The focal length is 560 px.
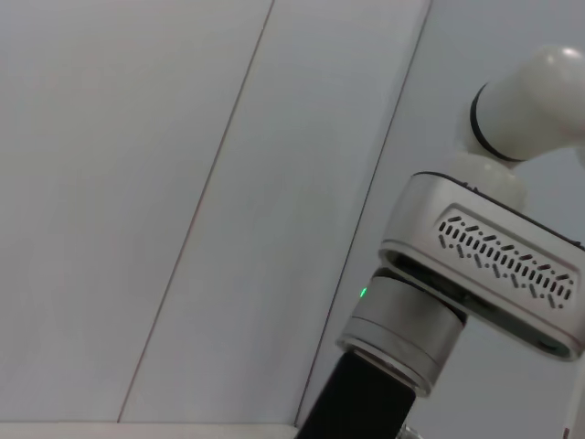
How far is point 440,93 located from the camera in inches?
37.08

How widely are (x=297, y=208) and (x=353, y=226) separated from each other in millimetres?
159

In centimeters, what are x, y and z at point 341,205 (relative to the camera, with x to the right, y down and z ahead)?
(8.8, -2.7, 89.2)

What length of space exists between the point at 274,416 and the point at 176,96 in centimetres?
51.3

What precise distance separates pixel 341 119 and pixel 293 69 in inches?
5.39

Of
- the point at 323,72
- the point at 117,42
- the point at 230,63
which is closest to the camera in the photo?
the point at 117,42

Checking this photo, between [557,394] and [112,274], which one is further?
[557,394]

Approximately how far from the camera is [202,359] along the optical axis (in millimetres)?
710

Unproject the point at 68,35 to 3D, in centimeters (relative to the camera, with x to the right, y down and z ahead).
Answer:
(-19.4, -16.7, 50.1)

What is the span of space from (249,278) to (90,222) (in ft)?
0.840

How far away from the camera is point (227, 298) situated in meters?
0.723

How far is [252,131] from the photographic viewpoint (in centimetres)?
70.8

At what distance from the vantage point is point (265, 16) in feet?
2.276

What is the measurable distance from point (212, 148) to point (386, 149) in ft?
1.309

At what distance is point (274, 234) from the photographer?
774mm

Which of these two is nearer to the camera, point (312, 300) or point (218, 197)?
point (218, 197)

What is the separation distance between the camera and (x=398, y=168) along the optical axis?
3.068 feet

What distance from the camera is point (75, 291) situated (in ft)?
1.806

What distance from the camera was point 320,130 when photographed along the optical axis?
0.818 metres

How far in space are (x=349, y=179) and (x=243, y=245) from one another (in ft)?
0.831

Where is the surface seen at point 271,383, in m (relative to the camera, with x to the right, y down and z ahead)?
(-0.022, 0.243, 0.840)

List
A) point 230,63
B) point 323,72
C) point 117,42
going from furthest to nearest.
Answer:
1. point 323,72
2. point 230,63
3. point 117,42

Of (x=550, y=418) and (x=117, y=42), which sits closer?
(x=117, y=42)
